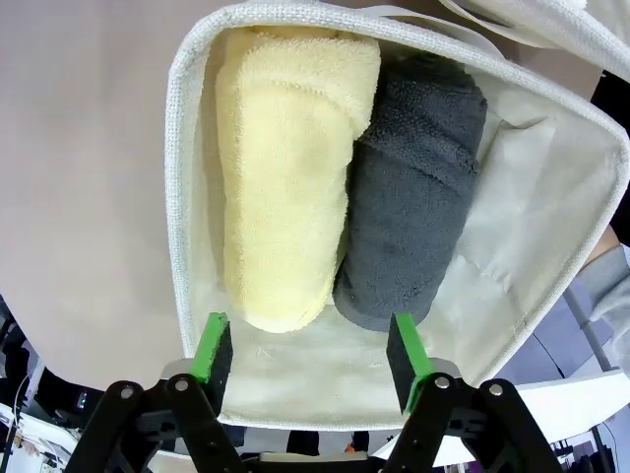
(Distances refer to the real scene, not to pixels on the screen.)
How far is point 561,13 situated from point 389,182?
128mm

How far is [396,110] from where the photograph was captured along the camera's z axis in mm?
168

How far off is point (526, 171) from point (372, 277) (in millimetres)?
136

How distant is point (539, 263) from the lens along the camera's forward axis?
20.8 cm

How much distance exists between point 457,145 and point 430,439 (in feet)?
0.484

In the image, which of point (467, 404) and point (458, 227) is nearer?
point (467, 404)

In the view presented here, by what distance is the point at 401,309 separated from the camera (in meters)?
0.256

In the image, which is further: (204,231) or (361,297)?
(361,297)

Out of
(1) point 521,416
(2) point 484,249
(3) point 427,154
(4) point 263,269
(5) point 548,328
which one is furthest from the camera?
(5) point 548,328

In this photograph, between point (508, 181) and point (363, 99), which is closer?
point (363, 99)

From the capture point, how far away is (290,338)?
1.060ft

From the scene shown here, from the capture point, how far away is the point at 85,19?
0.557 ft

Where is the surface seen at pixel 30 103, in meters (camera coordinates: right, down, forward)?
(-0.226, -0.110, 0.200)

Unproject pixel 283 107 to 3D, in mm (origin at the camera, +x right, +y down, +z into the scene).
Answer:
(-13, -55, 137)

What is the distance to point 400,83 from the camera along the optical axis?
161 mm

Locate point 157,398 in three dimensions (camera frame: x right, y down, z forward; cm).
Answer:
(-4.8, 4.7, 9.3)

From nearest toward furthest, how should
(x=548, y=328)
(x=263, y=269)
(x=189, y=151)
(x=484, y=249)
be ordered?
(x=189, y=151), (x=263, y=269), (x=484, y=249), (x=548, y=328)

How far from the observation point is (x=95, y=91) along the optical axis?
20.5cm

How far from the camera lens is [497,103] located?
20.2 cm

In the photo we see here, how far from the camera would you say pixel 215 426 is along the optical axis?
0.081m

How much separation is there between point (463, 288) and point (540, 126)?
0.154 m

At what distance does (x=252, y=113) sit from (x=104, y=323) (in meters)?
0.361

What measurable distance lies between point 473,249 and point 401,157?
140 mm
